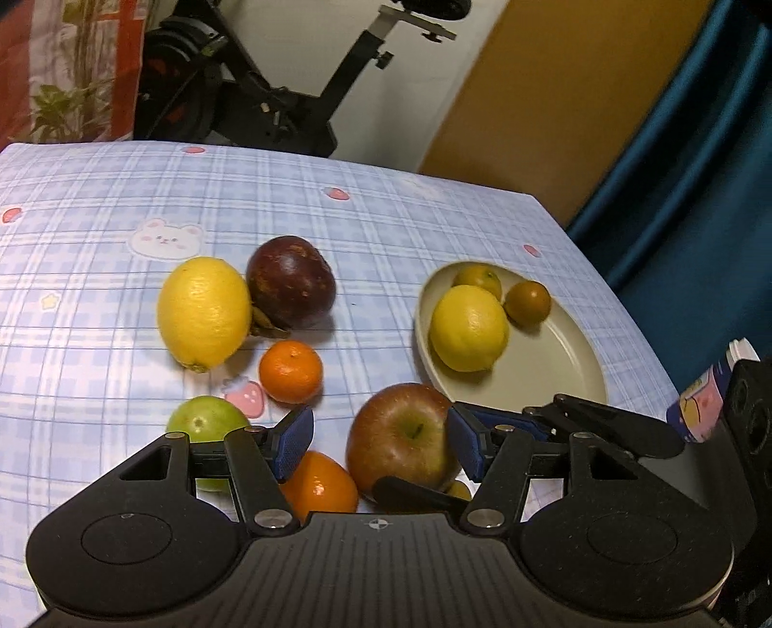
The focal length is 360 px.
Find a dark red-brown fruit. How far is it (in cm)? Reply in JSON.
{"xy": [290, 282], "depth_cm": 19.4}
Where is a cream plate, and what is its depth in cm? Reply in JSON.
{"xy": [548, 361], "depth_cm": 29.9}
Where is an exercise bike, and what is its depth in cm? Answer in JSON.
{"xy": [186, 99], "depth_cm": 79.9}
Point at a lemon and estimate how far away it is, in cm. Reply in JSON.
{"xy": [205, 306], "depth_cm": 16.3}
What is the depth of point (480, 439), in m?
0.11
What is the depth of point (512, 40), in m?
0.41
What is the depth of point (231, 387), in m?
0.19
